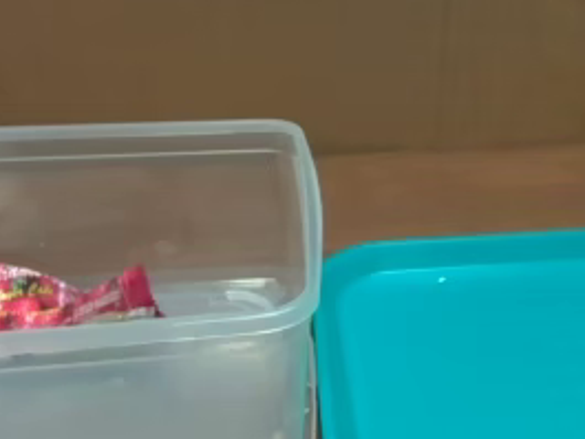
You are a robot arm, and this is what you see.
Question: Need depth of the spot at column 239, row 7 from the camera. (in centimeters) Leave out the unit.
Answer: 57.1

Question: How much farther off is the spot at column 466, row 27 than the spot at column 484, row 250 in centimeters? Leave out the unit.
Answer: 13.0

Question: which of the spot at column 504, row 25 and the spot at column 5, row 208 does the camera see from farther away
Answer: spot at column 504, row 25

Question: So how far is the spot at column 504, row 25 from the spot at column 486, row 329 in centimeters? Leave out the unit.
Answer: 30.0

Question: From the spot at column 484, row 250, how far is the spot at column 462, row 332 in centimeters? Leave out the unit.
Answer: 7.9

Question: Tell me the distance between the spot at column 5, row 208 and the spot at column 239, row 7. (in centimeters) Leave out the unit.
Answer: 24.8

Question: how far away is the spot at column 462, row 332 from the camera in this shot
(in centimeters) Leave out the unit.
Answer: 39.0

Question: Estimate the camera's range to the spot at column 486, row 329. (in centimeters) Leave out the unit.
Answer: 39.1

